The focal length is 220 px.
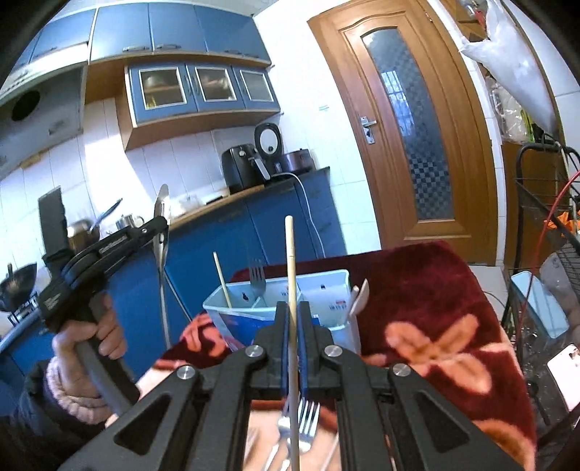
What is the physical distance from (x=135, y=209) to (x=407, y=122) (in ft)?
5.369

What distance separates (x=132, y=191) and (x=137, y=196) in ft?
0.147

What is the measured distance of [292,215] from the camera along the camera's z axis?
1.232m

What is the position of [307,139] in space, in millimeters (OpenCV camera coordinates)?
(122, -813, 1470)

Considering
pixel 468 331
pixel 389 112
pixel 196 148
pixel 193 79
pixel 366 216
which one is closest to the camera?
pixel 468 331

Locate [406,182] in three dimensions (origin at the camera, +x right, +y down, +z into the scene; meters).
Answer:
(0.713, -0.425, 1.197)

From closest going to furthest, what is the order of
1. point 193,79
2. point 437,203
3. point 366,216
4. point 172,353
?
point 172,353, point 193,79, point 437,203, point 366,216

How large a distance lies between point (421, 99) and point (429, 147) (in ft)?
0.991

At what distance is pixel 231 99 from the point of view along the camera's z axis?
43.52 inches

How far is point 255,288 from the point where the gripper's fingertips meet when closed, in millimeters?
182

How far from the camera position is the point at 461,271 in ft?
1.010

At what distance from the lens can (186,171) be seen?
1.227 meters

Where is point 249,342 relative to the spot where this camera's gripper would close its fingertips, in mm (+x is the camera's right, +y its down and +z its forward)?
(-52, 74, 122)

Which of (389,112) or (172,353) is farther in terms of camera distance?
(389,112)

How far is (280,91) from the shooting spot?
1.368 metres

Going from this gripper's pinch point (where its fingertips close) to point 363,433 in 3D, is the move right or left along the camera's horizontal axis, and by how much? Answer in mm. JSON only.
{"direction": "right", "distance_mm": 19}

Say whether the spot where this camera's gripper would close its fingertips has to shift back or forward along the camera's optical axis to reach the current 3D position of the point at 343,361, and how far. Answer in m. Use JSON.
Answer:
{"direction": "back", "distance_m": 0.054}

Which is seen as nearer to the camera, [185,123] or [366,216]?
[185,123]

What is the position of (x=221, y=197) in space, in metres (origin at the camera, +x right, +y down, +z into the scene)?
(-0.370, -0.289, 1.129)

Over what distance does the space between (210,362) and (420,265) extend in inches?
16.68

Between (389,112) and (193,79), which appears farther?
(389,112)

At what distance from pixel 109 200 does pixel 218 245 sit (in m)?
0.724

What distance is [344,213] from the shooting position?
62.59 inches

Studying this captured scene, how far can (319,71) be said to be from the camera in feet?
3.740

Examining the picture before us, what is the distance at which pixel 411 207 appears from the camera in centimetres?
124.6

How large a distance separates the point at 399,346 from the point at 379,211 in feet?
4.186

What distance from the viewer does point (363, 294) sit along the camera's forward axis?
19.5cm
